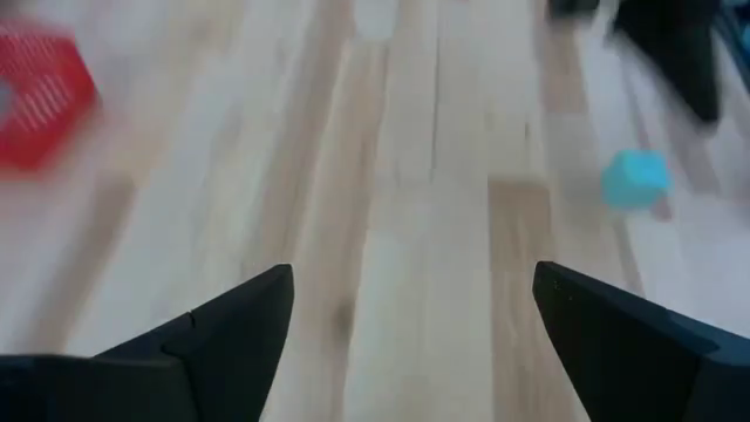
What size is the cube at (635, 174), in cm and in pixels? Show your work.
Physical size ≈ 4.3 cm
Edges: (635, 150), (635, 209)
Size in pixels = 209 - 150 = 59 px
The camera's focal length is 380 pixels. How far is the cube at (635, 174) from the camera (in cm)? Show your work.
Distance = focal length × physical size / size in pixels = 380 × 4.3 / 59 = 27.7 cm
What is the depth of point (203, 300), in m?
0.249
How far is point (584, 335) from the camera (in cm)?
8.4
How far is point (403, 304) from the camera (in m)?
0.249
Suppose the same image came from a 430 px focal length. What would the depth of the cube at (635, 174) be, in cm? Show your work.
Distance = focal length × physical size / size in pixels = 430 × 4.3 / 59 = 31.3 cm
